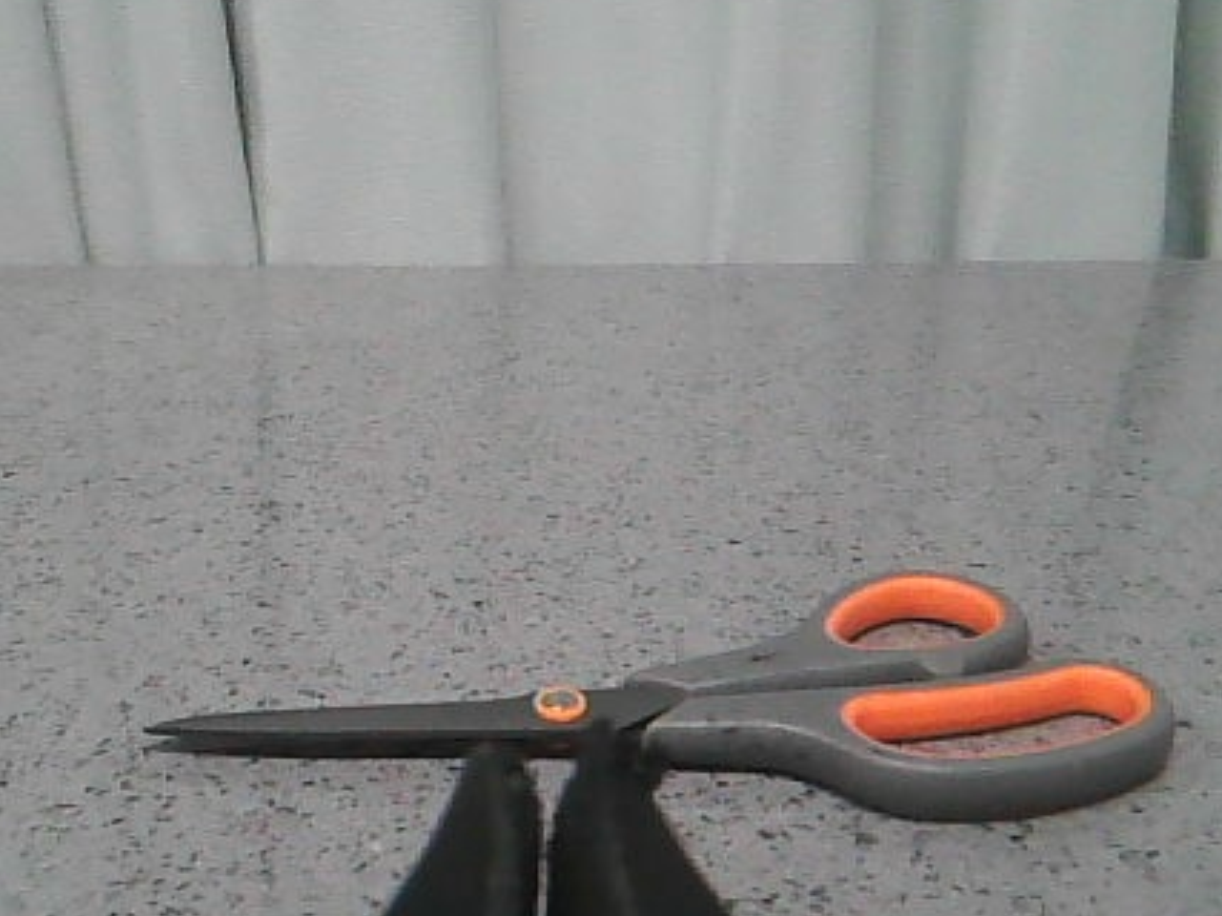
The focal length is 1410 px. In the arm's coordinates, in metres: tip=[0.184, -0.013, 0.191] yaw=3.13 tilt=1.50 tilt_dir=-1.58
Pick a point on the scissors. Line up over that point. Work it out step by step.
Scissors: pixel (776, 705)
Spot straight below the gripper: below the picture
Offset right in the picture ≈ 0.048 m
Offset up in the picture ≈ 0.142 m
Picture right, in the arm's axes = (cos(yaw), sin(yaw)) = (cos(3.13), sin(3.13)) = (-1.000, 0.012)
Picture up, in the arm's axes = (-sin(yaw), cos(yaw)) = (-0.012, -1.000)
Move = offset right · picture right + offset up · picture up = 0.048 · (-1.000, 0.012) + 0.142 · (-0.012, -1.000) = (-0.050, -0.141) m
Goal = tip + move = (0.184, -0.013) + (-0.050, -0.141) = (0.134, -0.154) m
Distance to move = √((-0.050)² + (-0.141)²) = 0.150 m
Already lined up (within 0.02 m)? 0.150 ≥ 0.02, so no
